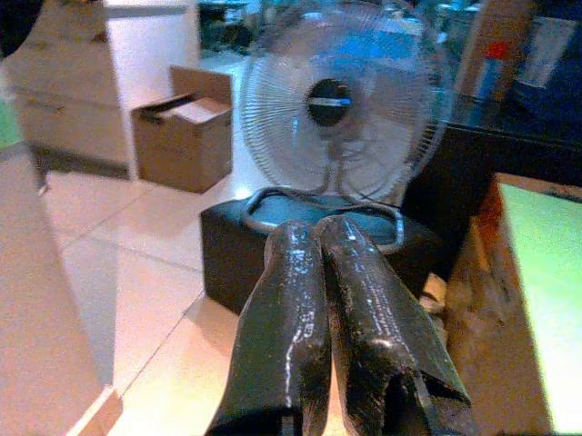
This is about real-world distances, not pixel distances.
The distance from pixel 298,32 to pixel 205,289 is sixty-nine centimetres.
The distance from pixel 204,354 to pixel 567,22 is one hundred twenty-three centimetres.
The distance from pixel 293,33 to pixel 43,279 is sixty-two centimetres.
Pixel 567,22 sits ninety-two centimetres from the camera.
From the lens, pixel 293,33 is about seventy-two centimetres away.
Measured from the camera, pixel 298,32 is seventy-two centimetres away.
Of pixel 43,279 and pixel 426,114, the one farther from the camera is pixel 426,114.
The estimated depth of pixel 204,354 from the camera is ninety centimetres.
